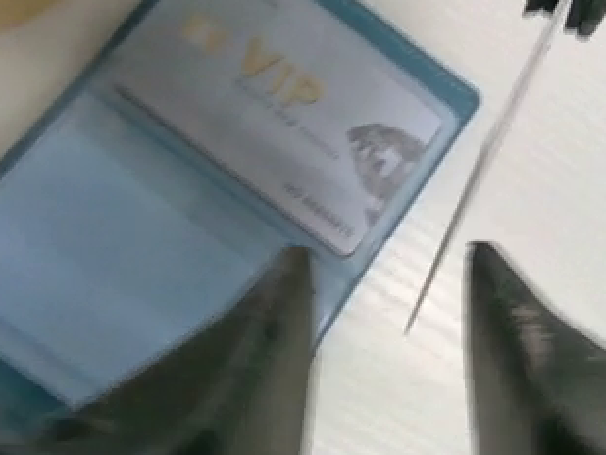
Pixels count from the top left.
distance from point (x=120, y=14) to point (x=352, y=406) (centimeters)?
13.7

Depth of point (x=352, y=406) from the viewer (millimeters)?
261

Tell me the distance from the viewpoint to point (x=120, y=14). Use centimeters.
25.9

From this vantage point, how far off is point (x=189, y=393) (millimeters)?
87

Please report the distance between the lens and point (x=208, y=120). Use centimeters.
25.0

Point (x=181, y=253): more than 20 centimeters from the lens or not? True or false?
True

